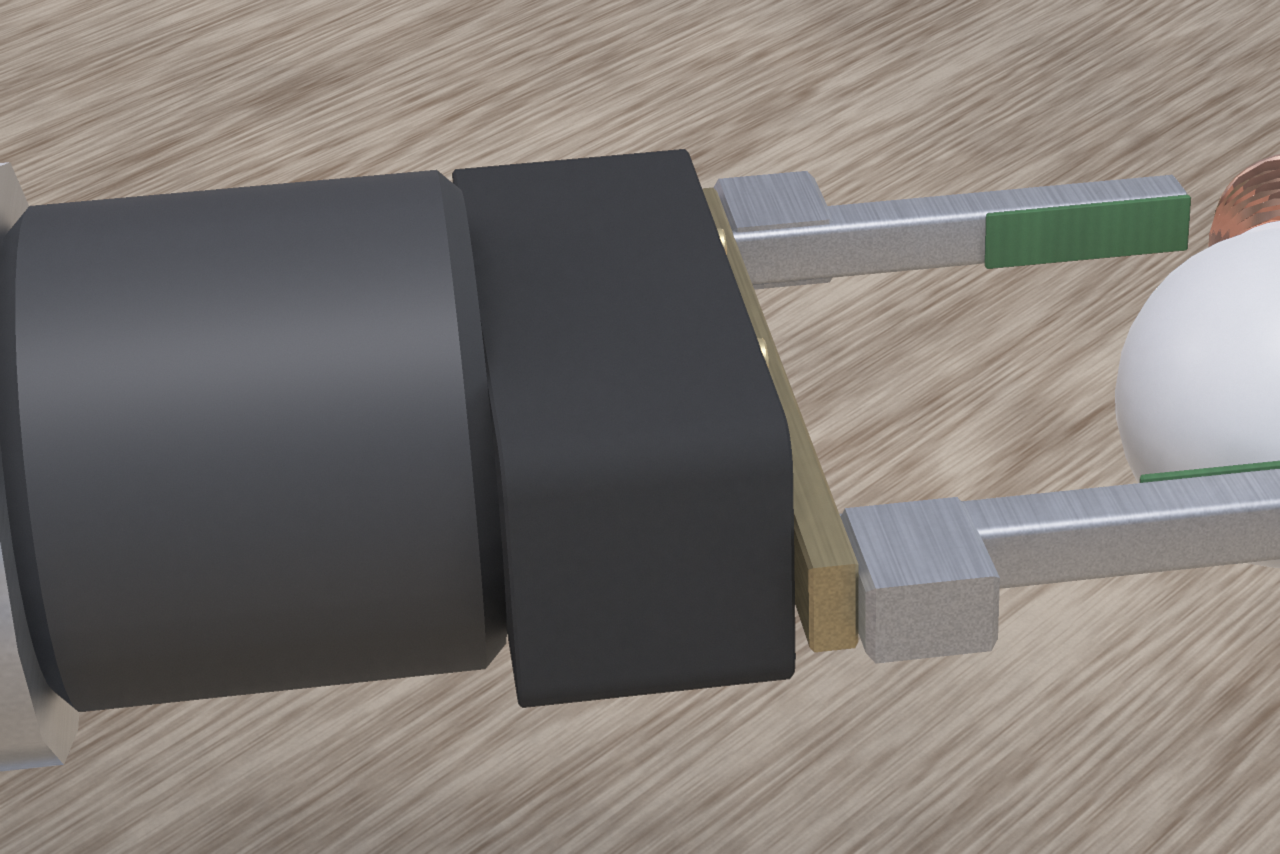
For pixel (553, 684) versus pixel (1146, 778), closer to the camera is pixel (553, 684).
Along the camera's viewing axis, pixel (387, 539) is 32.5 cm out.
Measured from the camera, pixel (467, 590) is 33.0 cm away.
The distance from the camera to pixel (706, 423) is 31.4 cm.
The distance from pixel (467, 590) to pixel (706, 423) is 4.0 cm.
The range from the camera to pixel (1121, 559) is 32.2 cm.
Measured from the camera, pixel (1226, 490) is 32.4 cm away.
